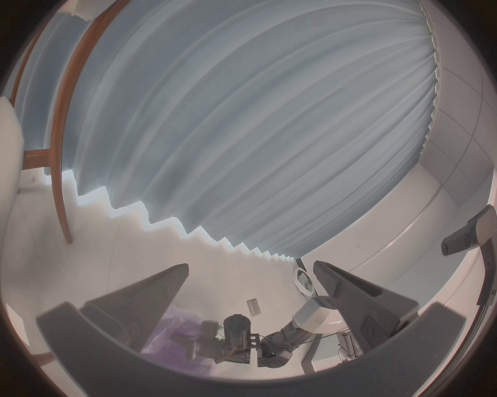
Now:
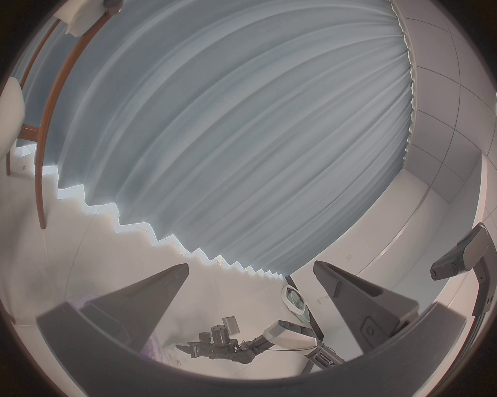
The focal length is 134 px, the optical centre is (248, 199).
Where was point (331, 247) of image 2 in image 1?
[342, 234]
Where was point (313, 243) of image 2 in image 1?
[327, 230]
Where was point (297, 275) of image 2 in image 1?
[308, 259]
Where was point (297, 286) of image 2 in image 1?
[306, 268]
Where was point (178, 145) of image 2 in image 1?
[217, 147]
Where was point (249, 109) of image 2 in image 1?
[287, 106]
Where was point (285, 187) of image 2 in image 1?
[311, 182]
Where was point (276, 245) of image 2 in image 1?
[294, 233]
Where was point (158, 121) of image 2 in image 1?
[191, 119]
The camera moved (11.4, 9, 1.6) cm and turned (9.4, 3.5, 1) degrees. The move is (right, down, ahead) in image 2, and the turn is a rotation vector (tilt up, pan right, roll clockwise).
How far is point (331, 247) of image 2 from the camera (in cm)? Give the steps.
Same point in image 1: (342, 234)
Lens distortion: too large to triangulate
Estimated depth ~ 179.2 cm
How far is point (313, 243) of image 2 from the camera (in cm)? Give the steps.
Same point in image 1: (327, 230)
Lens distortion: too large to triangulate
Estimated depth ~ 142.9 cm
